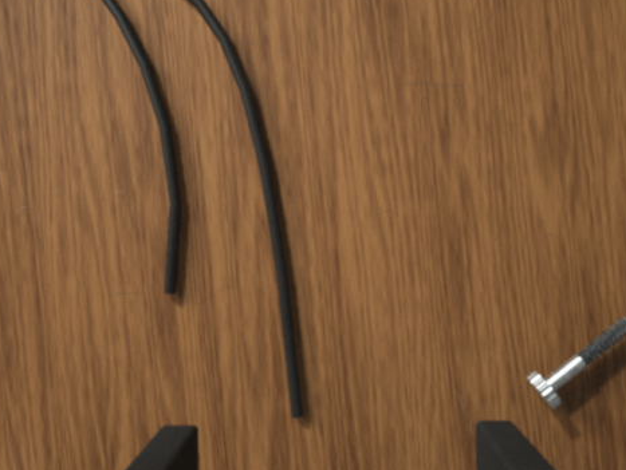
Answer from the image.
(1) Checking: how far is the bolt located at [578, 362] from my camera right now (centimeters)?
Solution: The camera is 18.2 centimeters from the bolt located at [578, 362].
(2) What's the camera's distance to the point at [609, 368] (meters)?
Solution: The depth is 0.191 meters.
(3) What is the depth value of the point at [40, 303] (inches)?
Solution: 8.1 inches from the camera.
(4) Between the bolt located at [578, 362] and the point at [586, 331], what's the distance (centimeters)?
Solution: roughly 1.6 centimeters
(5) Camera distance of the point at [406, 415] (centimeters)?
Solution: I'd say 19.6 centimeters.
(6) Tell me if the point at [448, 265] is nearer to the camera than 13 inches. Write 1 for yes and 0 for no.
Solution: 1
